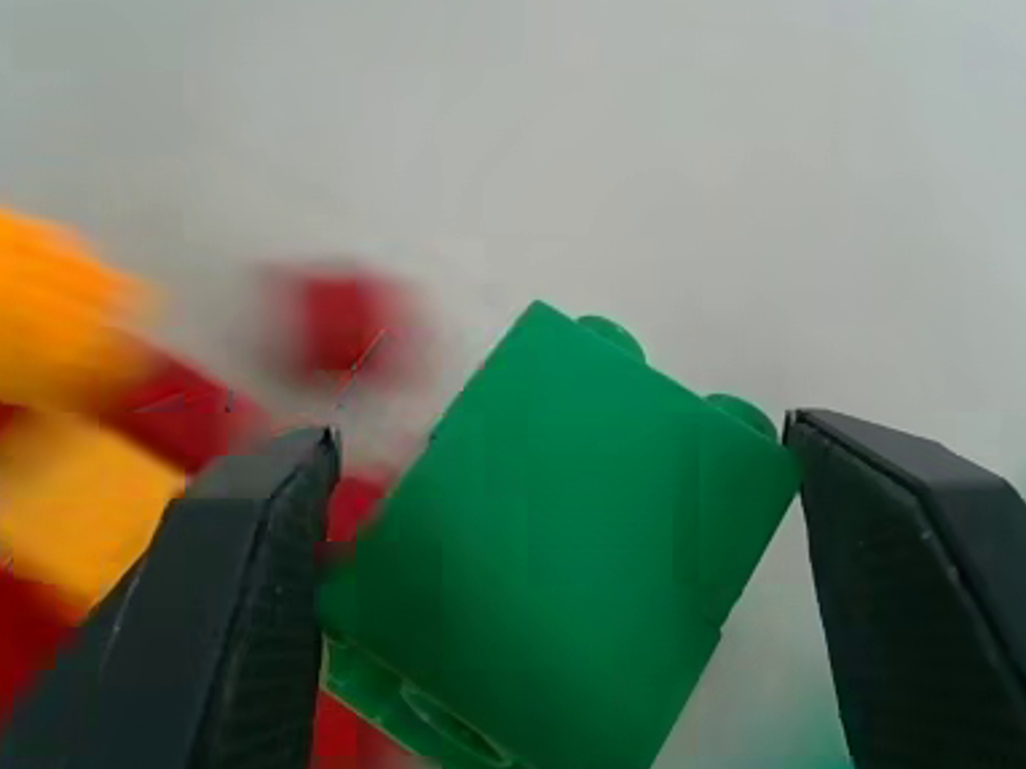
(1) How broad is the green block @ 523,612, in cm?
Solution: Roughly 3.2 cm
